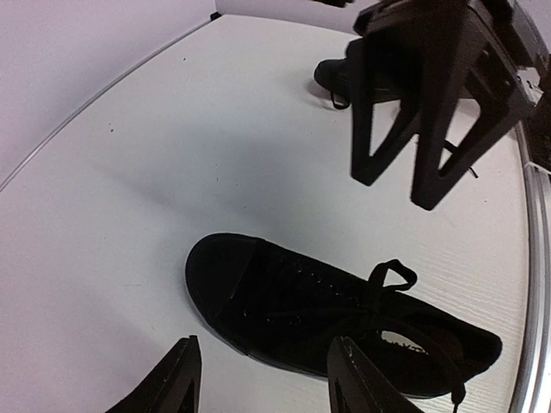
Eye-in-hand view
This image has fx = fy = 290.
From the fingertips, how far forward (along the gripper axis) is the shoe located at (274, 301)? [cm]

8.7 centimeters

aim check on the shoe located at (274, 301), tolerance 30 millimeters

no

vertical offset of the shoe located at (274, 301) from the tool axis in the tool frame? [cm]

down: 6.2 centimeters

